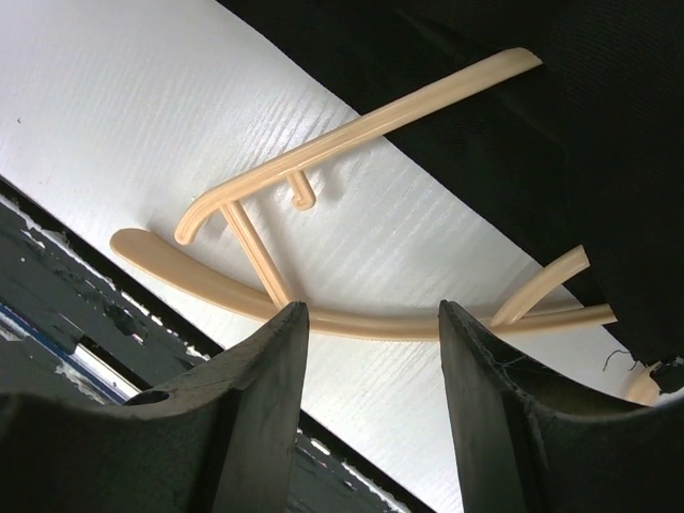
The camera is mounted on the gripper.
How far is it from the spot at pixel 90,230 over to the skirt seen at 673,160?
A) 7.2 cm
B) 13.6 cm
C) 25.8 cm
C) 25.8 cm
Is the skirt seen at 673,160 nearer to the camera than the spot at pixel 464,358, or the other way round?
A) the skirt seen at 673,160
B) the spot at pixel 464,358
B) the spot at pixel 464,358
camera to the spot at pixel 190,351 distance pls
A) 54.5 cm
B) 24.8 cm
B) 24.8 cm
Find the depth of the spot at pixel 210,65.
A) 20.3 cm
B) 31.4 cm
A) 20.3 cm
Is the spot at pixel 323,323 nearer the camera than the spot at pixel 6,234, or is it the reverse?
A) the spot at pixel 6,234
B) the spot at pixel 323,323
B) the spot at pixel 323,323
I want to know how far the spot at pixel 90,230 is from the camera.
A) 81.4 cm
B) 36.6 cm
C) 24.6 cm
D) 54.6 cm
C) 24.6 cm
distance from camera to the spot at pixel 95,281?
A) 50.0 cm
B) 196.0 cm
C) 99.0 cm
D) 25.3 cm
D) 25.3 cm
Please determine how far apart the spot at pixel 6,234 and the spot at pixel 323,323 are.
A) 11.4 cm
B) 7.2 cm
C) 18.3 cm
D) 29.1 cm
C) 18.3 cm
